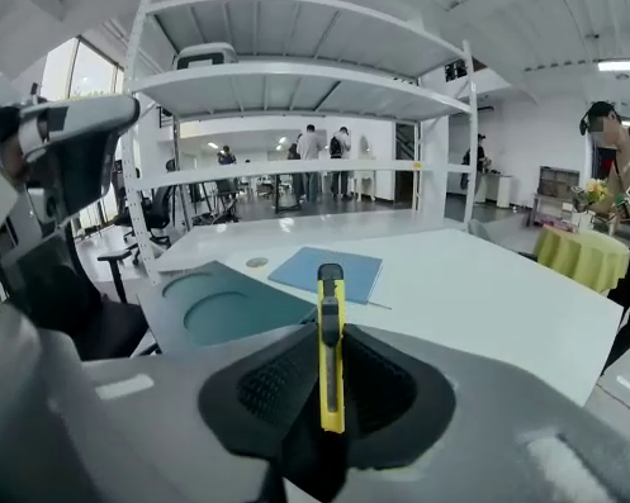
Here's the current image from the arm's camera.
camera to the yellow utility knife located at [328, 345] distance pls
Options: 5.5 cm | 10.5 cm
10.5 cm
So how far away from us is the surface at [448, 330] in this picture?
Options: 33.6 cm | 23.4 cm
23.4 cm
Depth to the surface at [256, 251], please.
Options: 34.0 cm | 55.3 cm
55.3 cm
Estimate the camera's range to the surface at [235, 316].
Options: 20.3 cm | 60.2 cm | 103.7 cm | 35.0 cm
20.3 cm
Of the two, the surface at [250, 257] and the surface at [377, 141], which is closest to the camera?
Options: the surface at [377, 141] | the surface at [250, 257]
the surface at [250, 257]
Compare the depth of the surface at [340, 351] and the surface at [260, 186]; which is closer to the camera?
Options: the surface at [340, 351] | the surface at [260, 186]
the surface at [340, 351]
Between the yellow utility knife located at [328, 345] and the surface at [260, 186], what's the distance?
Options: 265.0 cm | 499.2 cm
499.2 cm
